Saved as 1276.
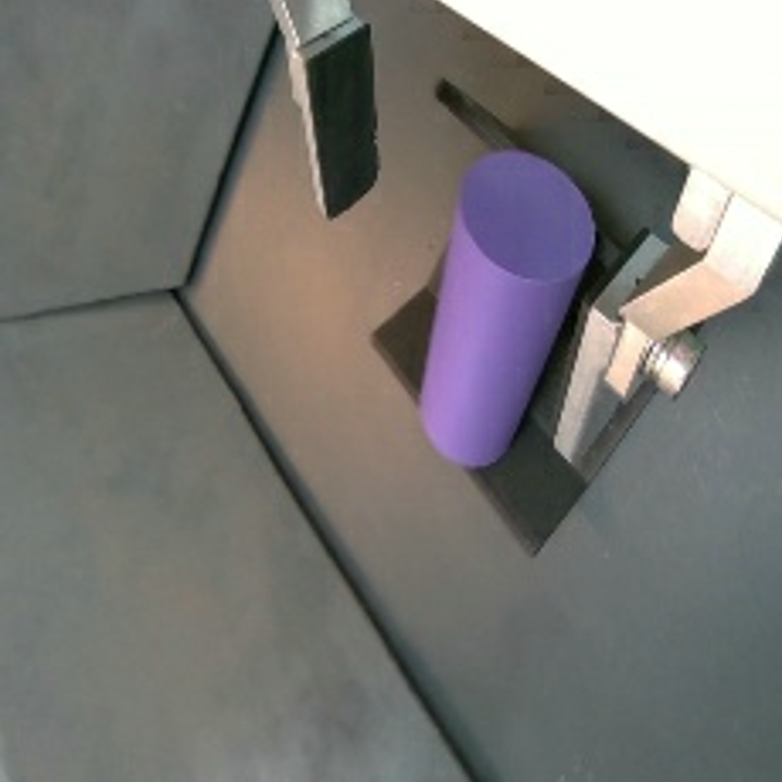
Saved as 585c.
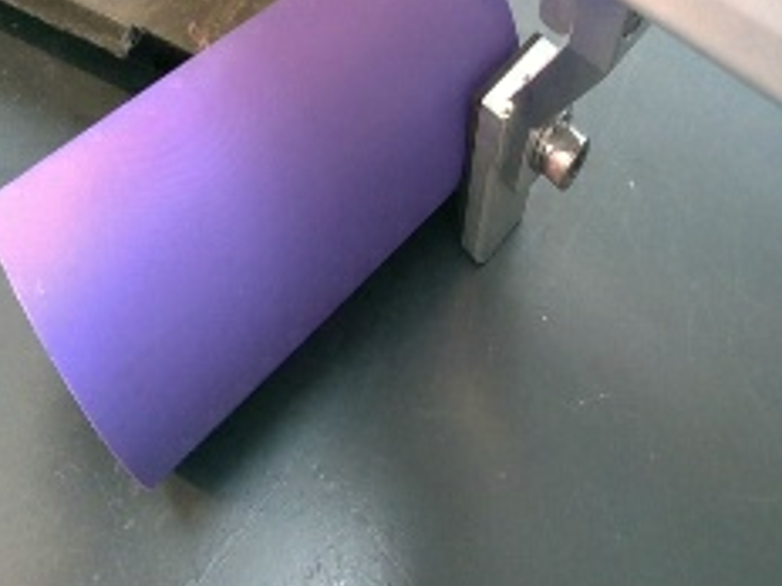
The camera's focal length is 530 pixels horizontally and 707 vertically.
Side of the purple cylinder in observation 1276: right.
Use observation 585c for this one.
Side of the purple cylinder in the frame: left.
